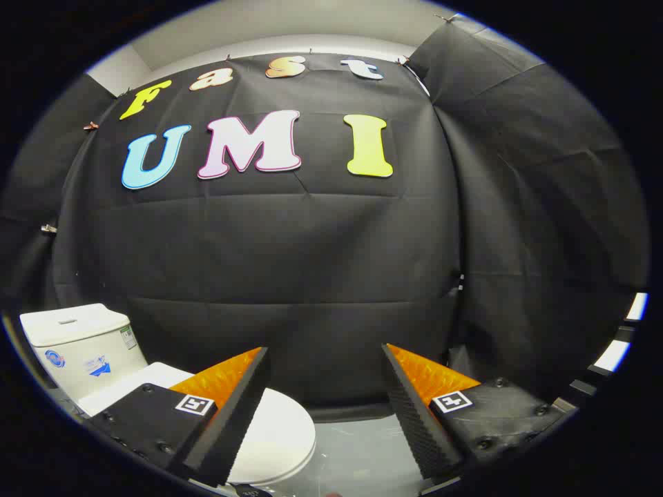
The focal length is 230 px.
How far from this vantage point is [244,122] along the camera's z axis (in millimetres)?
695

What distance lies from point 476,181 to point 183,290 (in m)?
1.093

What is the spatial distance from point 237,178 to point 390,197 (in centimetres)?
52.3

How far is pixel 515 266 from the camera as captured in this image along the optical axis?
1.710 feet

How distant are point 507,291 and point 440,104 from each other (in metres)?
0.941

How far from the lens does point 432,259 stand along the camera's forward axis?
2.448 ft

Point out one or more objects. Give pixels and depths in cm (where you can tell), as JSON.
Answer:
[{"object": "black cloth wall", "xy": [293, 262], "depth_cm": 67.5}, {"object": "floor", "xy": [362, 449]}, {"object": "cistern", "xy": [79, 342]}, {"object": "toilet", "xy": [157, 375]}]

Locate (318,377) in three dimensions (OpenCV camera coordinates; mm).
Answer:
(-41, 499, 650)

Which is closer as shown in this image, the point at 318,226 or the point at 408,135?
the point at 318,226

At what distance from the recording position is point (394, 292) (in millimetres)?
713

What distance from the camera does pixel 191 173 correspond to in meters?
0.654

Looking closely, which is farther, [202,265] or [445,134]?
[445,134]

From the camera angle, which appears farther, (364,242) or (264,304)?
(364,242)

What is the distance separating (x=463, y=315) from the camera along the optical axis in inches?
28.47

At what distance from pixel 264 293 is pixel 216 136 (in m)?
0.688

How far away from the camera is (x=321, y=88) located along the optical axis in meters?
0.754

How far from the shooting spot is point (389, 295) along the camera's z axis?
0.709m

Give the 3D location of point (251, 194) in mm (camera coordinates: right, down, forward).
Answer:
(-256, -203, 680)
